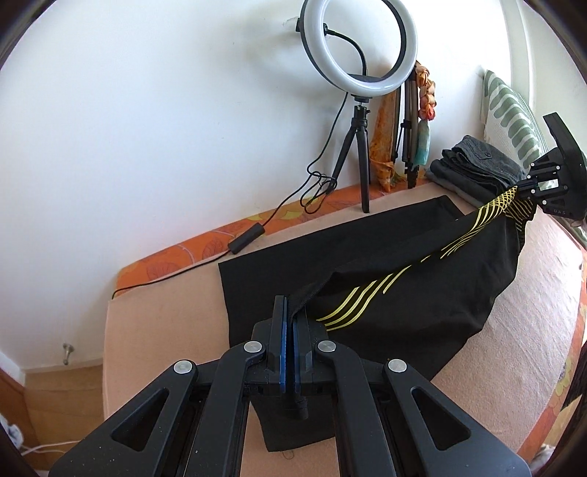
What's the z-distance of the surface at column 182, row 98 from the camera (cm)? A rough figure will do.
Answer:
29
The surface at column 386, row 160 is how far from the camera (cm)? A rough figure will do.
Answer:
46
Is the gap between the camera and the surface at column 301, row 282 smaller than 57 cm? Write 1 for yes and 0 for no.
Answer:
1
